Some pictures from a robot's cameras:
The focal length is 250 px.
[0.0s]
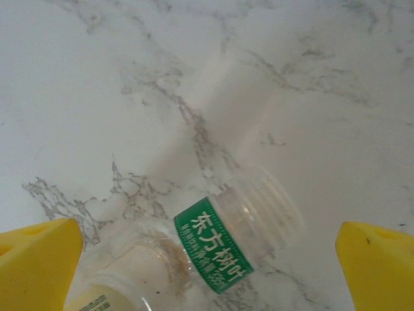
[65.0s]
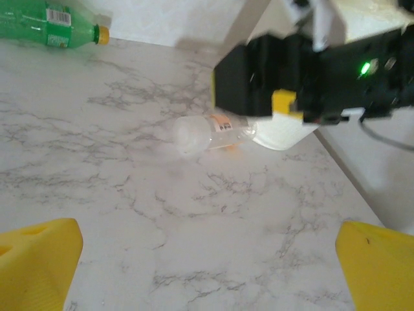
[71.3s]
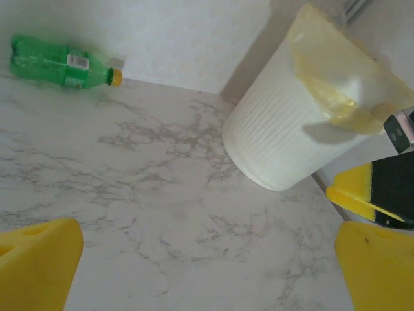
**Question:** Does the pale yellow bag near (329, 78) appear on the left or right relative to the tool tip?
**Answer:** Right.

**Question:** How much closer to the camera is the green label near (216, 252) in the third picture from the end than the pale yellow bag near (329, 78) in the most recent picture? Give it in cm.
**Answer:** 26.3 cm.

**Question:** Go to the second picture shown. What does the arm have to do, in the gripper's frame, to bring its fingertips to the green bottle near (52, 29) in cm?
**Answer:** 23.4 cm to the left, 5.1 cm up and 33.9 cm forward.

